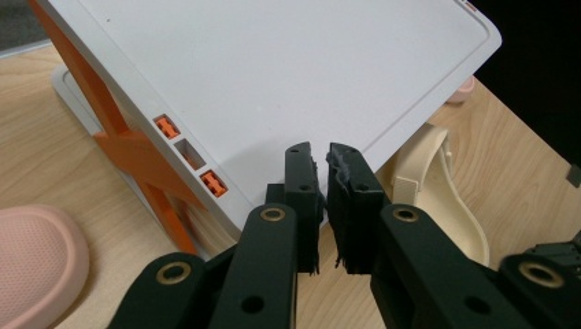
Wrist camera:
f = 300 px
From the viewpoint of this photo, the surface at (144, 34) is 120 mm away.
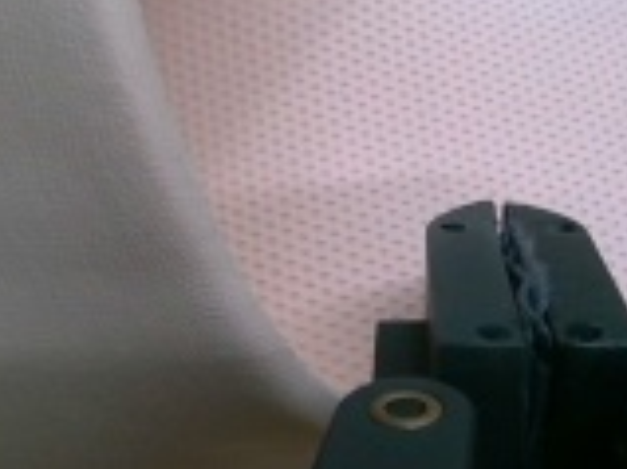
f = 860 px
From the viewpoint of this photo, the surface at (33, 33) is 72 mm away.
